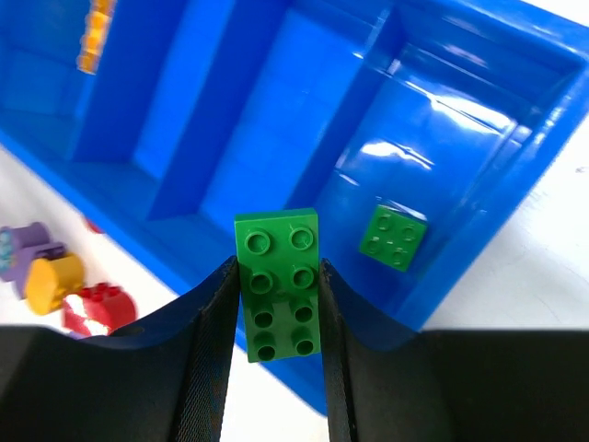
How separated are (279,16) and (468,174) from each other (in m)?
0.160

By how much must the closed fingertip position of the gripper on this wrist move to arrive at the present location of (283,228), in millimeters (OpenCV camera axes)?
(2, -16, -18)

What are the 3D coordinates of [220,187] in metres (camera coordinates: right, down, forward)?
(-0.058, -0.031, 0.282)

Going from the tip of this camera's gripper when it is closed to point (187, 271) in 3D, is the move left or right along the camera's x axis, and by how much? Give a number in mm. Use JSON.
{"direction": "left", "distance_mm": 59}

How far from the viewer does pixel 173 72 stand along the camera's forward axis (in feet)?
0.937

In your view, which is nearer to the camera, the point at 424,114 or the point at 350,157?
the point at 424,114

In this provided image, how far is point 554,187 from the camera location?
0.657 feet

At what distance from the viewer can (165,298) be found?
0.331m

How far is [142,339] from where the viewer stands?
0.225 feet

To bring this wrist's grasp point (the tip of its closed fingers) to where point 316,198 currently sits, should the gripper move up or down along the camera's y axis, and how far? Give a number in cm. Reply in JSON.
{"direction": "up", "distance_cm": 3.6}

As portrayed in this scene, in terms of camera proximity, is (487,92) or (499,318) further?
(499,318)

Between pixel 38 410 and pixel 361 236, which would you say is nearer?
pixel 38 410

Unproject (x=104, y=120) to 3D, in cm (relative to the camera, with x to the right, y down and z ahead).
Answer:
(-14.5, -8.1, 27.2)

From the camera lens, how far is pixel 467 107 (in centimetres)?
20.8

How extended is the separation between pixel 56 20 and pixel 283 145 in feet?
0.685

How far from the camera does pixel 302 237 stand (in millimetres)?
134

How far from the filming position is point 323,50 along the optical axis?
0.773ft

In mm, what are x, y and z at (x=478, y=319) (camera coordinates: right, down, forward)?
(116, 59, 227)

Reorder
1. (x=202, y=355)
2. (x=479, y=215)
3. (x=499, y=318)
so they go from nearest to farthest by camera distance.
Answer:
(x=202, y=355)
(x=479, y=215)
(x=499, y=318)

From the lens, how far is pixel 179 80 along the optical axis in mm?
284

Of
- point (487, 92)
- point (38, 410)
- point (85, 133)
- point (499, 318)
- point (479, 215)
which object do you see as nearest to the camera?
point (38, 410)

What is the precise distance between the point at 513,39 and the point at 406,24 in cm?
5.9

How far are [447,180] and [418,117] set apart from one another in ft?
0.138

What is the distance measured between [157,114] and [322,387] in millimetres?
244

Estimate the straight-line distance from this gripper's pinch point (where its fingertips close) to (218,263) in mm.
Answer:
102

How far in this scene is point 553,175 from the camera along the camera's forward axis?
0.655ft

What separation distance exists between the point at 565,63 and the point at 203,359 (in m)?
0.169
